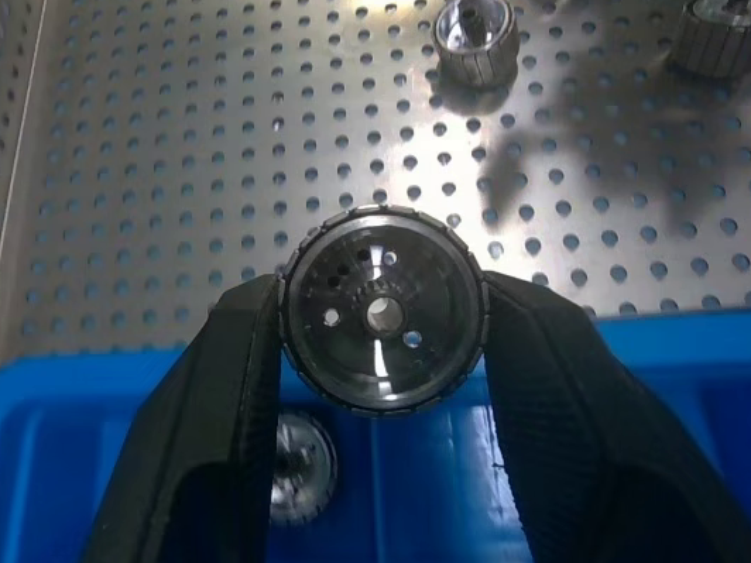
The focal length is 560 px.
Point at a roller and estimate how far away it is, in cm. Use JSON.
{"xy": [381, 312], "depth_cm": 9.8}
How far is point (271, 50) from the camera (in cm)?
28.7
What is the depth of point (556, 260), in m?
0.220
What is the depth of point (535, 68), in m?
0.253
